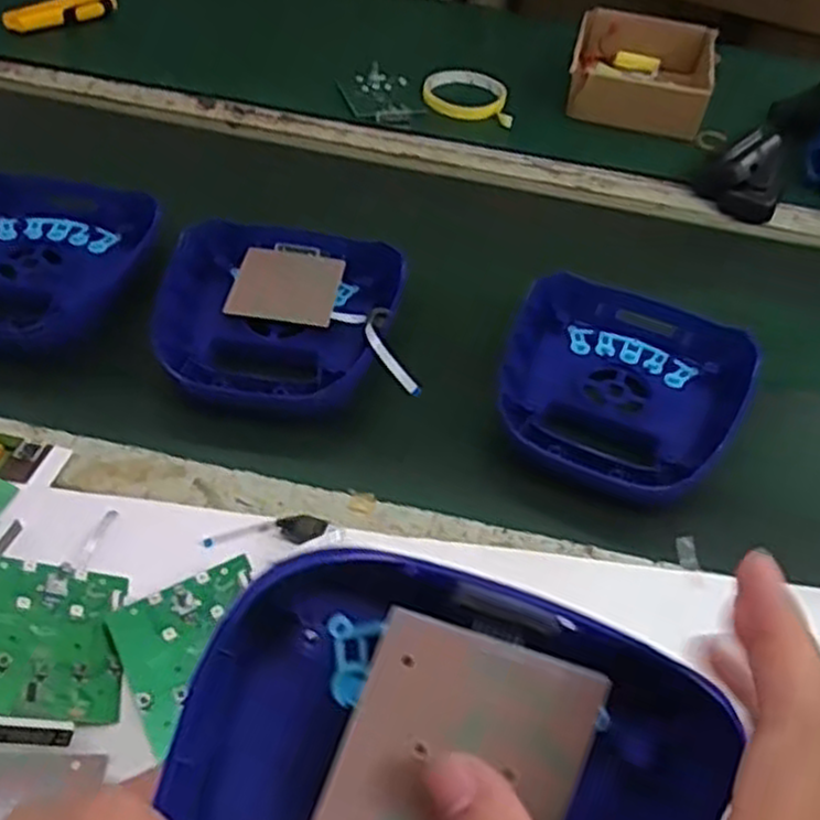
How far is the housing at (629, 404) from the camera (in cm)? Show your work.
Edge pixels: (504, 350), (737, 430)
Real size ≈ 16.7 cm
Size in pixels = sqrt((737 - 504)^2 + (430 - 350)^2) = 246 px
Focal length ≈ 840 px
Depth = focal length * real size / size in pixels = 840 * 16.7 / 246 = 57.0 cm
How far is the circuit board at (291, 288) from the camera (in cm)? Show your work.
Edge pixels: (234, 279), (337, 293)
Real size ≈ 7.7 cm
Size in pixels = sqrt((337 - 234)^2 + (293 - 279)^2) = 104 px
Depth = focal length * real size / size in pixels = 840 * 7.7 / 104 = 62.2 cm
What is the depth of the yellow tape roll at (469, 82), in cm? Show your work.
Edge pixels: (421, 87), (506, 101)
Real size ≈ 9.1 cm
Size in pixels = sqrt((506 - 421)^2 + (101 - 87)^2) = 86 px
Depth = focal length * real size / size in pixels = 840 * 9.1 / 86 = 88.9 cm
